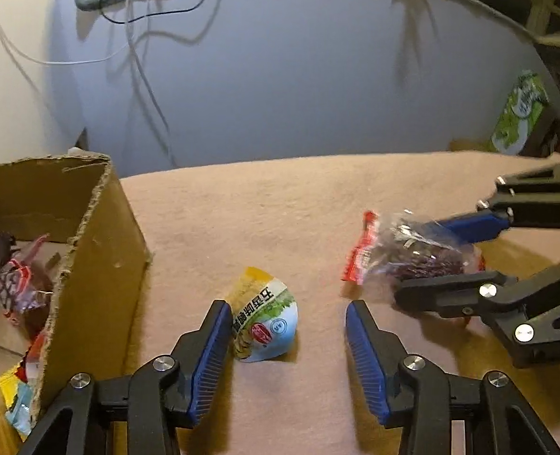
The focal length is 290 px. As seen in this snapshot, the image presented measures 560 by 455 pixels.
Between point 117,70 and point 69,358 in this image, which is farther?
point 117,70

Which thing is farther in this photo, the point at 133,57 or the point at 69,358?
the point at 133,57

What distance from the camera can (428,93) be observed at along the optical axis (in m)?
0.59

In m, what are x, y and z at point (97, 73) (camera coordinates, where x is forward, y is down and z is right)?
(0.419, -0.296, -0.354)

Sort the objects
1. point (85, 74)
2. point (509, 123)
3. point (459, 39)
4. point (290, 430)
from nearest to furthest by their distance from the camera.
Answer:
point (290, 430)
point (85, 74)
point (459, 39)
point (509, 123)

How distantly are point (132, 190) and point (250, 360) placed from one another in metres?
0.14

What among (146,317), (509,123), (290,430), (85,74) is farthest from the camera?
(509,123)

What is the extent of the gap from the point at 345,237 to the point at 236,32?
0.47 metres

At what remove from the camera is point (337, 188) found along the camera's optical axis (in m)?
0.19

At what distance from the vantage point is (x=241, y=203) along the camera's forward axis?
7.00 inches

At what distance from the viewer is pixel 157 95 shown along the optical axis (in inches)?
19.42

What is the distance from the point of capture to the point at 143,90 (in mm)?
476

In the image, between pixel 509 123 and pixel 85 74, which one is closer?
pixel 85 74

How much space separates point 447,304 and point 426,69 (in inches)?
25.37

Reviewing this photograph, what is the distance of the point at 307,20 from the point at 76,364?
1.890ft

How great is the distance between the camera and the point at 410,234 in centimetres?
13.4

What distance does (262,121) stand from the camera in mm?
588

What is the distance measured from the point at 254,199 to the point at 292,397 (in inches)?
4.60

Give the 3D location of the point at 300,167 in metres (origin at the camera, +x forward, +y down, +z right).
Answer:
(0.204, -0.043, 0.015)

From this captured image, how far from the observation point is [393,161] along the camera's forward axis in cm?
21.8

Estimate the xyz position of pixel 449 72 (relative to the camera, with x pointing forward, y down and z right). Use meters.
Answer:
(0.546, -0.380, 0.411)

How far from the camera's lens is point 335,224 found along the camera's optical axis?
0.17 metres

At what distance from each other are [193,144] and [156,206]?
46.6cm
